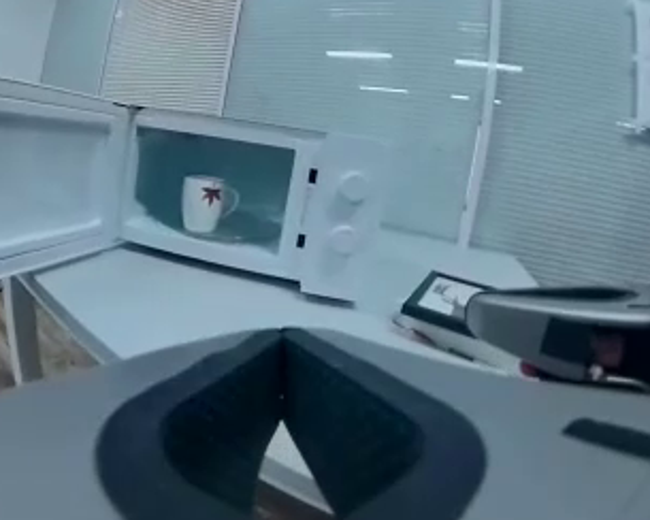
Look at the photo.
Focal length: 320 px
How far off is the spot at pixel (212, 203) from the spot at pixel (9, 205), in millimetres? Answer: ~306 millimetres.
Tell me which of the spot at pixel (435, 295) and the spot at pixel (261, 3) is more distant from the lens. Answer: The spot at pixel (261, 3).
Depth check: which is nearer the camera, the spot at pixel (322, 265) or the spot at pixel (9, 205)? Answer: The spot at pixel (9, 205).
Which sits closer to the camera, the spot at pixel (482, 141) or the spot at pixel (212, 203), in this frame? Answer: The spot at pixel (212, 203).
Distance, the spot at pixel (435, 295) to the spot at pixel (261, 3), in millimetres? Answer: ~1389 millimetres.
